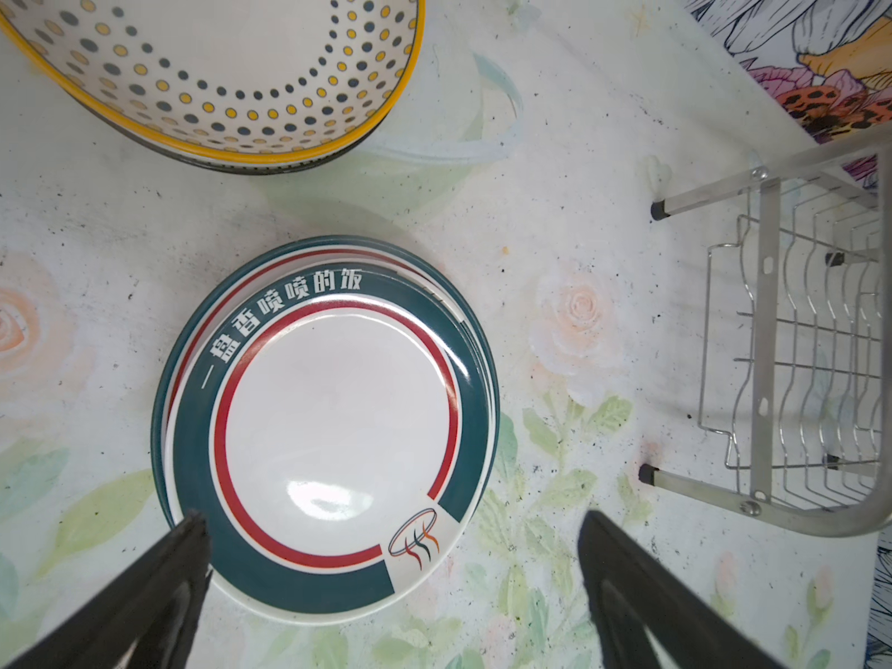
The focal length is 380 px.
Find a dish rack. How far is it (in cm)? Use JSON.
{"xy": [824, 356], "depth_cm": 45.4}
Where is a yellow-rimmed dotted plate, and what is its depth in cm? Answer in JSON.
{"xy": [248, 85], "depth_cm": 20.1}
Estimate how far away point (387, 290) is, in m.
0.225
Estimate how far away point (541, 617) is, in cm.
29.5
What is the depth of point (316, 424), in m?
0.229
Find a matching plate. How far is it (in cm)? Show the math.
Pixel: (326, 405)
Endpoints: (221, 285), (434, 567)
Span in the image = √((434 - 221)² + (567 - 285)²) = 353 px
Real span ≈ 19.4 cm
Distance = focal length × real span / span in the image = 380 × 19.4 / 353 = 20.9 cm
